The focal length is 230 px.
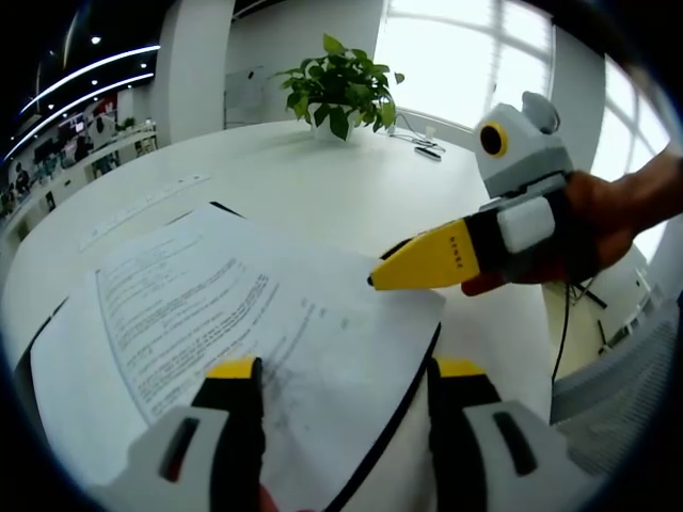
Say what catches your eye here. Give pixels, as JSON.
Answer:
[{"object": "windows", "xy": [470, 44]}]

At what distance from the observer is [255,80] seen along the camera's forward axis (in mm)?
2118

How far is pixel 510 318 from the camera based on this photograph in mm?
179

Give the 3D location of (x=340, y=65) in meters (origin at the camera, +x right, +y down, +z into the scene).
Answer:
(-0.011, -0.585, 0.506)

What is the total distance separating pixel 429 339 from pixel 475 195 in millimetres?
452

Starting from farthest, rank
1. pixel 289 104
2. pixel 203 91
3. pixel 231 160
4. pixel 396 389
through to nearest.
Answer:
1. pixel 203 91
2. pixel 289 104
3. pixel 231 160
4. pixel 396 389

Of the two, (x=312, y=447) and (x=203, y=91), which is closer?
(x=312, y=447)

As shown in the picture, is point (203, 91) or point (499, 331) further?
point (203, 91)

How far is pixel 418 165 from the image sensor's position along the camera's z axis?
56.9 centimetres

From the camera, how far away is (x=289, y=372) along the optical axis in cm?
11.6

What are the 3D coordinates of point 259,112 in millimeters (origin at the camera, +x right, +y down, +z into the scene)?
(-1127, -1917, 2403)

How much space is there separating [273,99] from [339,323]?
3.029 m

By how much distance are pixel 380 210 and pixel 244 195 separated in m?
0.199

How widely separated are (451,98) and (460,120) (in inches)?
8.89

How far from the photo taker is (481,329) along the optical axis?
0.168 metres

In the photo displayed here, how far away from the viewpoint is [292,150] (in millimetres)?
525

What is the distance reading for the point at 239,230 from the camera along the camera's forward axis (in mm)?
219

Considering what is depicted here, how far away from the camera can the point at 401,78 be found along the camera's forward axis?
559mm
